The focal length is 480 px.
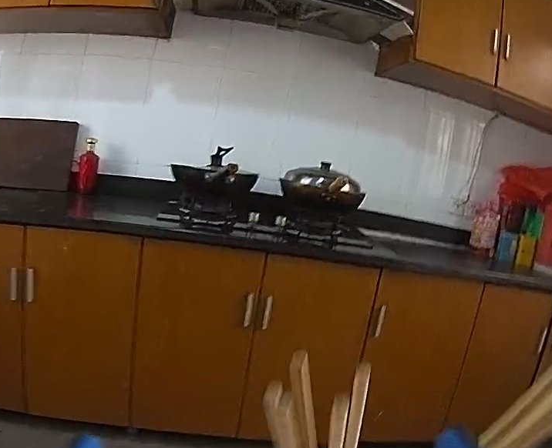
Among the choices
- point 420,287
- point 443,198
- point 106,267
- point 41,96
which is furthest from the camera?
point 443,198

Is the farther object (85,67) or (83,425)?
(85,67)

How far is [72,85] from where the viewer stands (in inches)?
72.41

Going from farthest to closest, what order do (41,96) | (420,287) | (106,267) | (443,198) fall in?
1. (443,198)
2. (41,96)
3. (420,287)
4. (106,267)

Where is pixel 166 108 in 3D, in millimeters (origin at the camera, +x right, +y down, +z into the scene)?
(-449, -492, 1909)

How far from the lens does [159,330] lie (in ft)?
4.728

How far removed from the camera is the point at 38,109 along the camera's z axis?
1829mm

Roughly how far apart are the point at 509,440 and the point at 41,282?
1410mm

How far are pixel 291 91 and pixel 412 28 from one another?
1.902 ft

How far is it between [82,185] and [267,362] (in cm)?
102.1

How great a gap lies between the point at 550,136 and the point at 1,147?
2599mm

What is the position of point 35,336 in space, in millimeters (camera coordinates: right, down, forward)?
(-783, 339, 1377)

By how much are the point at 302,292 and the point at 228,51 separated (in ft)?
3.543

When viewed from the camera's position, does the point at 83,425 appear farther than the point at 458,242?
No

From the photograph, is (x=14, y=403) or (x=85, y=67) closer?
(x=14, y=403)

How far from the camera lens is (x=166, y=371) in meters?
1.463

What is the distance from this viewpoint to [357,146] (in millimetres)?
2048

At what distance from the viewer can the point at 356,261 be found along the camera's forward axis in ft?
4.939

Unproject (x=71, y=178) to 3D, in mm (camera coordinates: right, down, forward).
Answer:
(-831, -208, 1825)

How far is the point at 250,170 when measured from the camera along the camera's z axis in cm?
199.0

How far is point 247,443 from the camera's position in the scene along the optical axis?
5.245 feet

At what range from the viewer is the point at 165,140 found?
192.4 cm

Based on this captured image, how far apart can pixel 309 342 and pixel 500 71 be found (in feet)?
4.304
